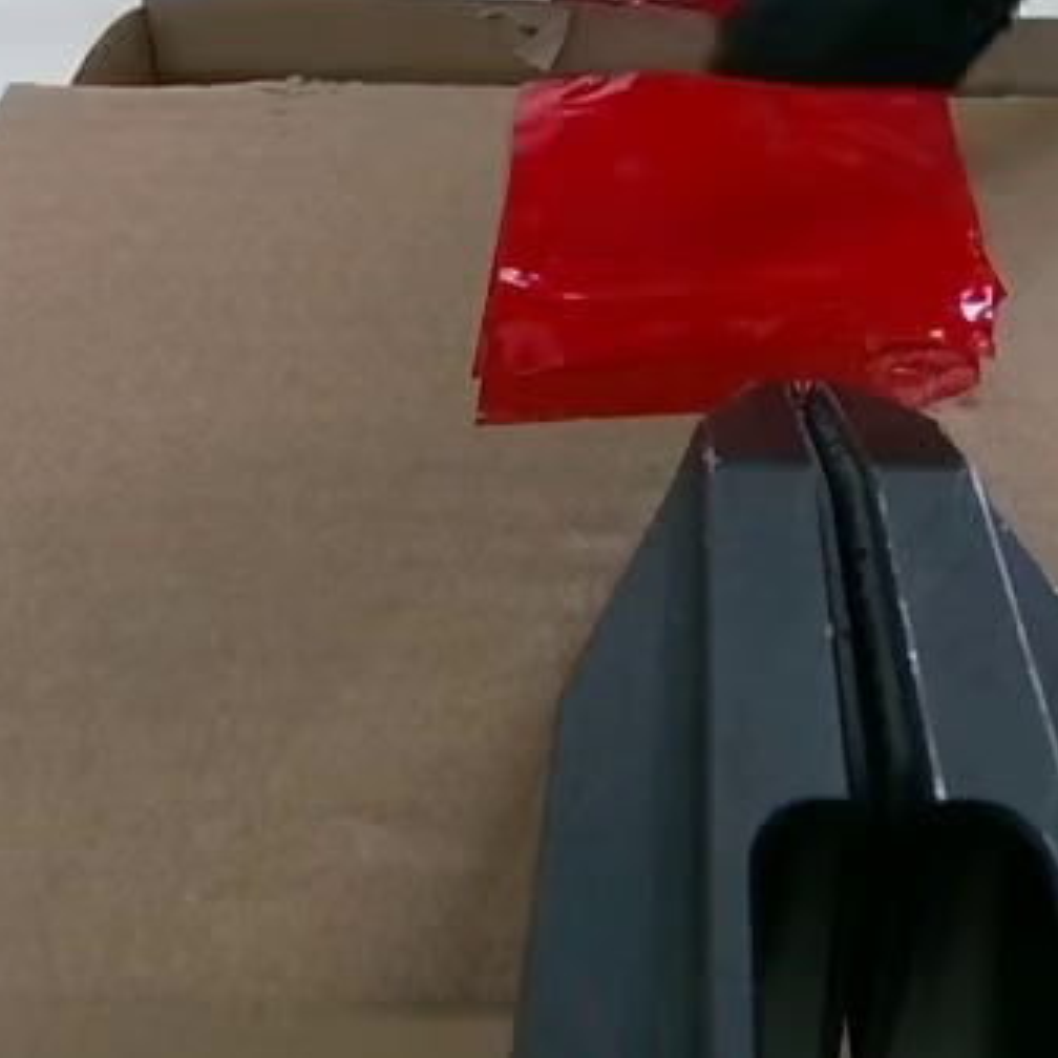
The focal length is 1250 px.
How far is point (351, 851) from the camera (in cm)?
8.3
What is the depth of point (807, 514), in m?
0.072
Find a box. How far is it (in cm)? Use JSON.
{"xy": [136, 678], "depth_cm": 9.2}
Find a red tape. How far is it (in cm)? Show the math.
Pixel: (710, 237)
Edges: (497, 251), (978, 231)
Span in the image = √((978 - 497)² + (251 - 231)²) = 481 px
True span ≈ 4.8 cm
Depth = focal length · true span / span in the image = 1250 · 4.8 / 481 = 12.5 cm
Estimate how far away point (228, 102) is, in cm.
13.7
